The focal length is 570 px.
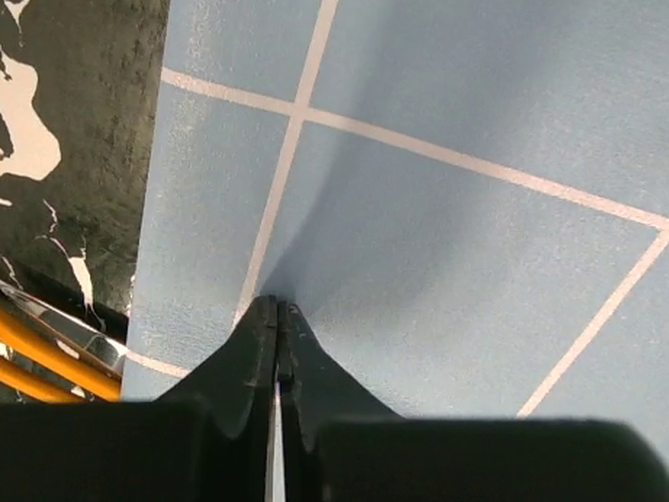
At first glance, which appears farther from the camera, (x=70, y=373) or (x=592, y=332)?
(x=70, y=373)

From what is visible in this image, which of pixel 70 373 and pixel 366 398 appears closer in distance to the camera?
pixel 366 398

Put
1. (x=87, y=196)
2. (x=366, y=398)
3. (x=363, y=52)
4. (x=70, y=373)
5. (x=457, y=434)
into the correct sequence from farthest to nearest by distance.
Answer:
(x=70, y=373), (x=87, y=196), (x=363, y=52), (x=366, y=398), (x=457, y=434)

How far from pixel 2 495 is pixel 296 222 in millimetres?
107

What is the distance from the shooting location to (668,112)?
113 millimetres

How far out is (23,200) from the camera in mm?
140

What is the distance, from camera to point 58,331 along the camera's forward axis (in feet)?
0.544

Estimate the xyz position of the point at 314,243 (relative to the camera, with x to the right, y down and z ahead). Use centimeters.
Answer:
(-0.5, -0.2, 13.7)

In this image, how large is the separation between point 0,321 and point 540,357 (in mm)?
152

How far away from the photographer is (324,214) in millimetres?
133

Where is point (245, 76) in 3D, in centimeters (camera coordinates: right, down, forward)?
(-1.8, -3.6, 11.6)

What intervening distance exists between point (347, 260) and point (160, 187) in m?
0.048

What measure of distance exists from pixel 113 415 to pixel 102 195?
0.377 feet

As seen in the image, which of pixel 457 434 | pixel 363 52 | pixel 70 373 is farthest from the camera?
pixel 70 373

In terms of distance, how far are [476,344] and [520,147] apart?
0.181ft

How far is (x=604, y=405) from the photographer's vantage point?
0.158 meters

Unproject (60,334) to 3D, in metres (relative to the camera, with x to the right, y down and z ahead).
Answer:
(-0.084, 0.026, 0.166)

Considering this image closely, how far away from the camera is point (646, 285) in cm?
13.5

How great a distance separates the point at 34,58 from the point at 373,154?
0.078 meters

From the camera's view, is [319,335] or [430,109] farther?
[319,335]

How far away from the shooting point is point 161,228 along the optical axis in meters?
0.138

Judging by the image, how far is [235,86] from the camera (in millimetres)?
117

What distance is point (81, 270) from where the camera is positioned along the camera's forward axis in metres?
0.151
